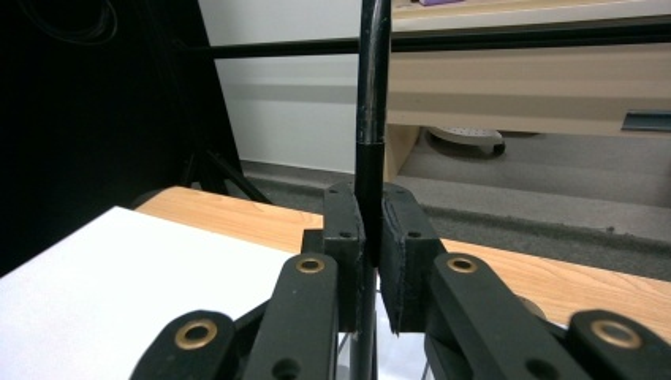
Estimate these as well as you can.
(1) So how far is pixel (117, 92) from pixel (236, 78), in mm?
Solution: It comes to 512 mm.
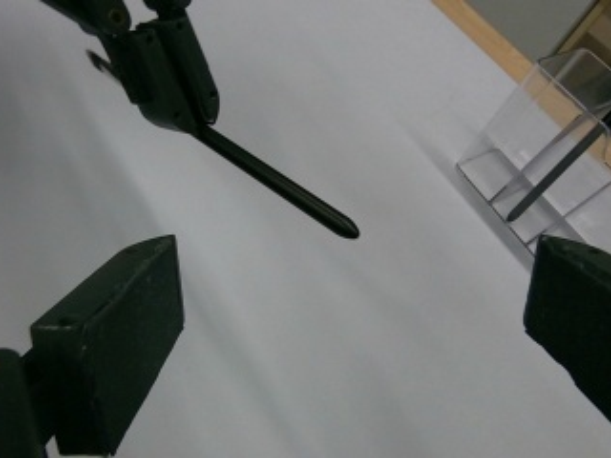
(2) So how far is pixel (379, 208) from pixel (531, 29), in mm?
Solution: It comes to 1407 mm.
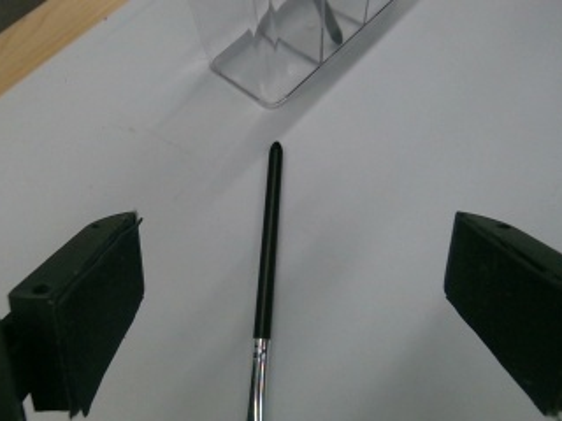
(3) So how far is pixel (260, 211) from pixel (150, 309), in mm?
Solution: It comes to 72 mm.
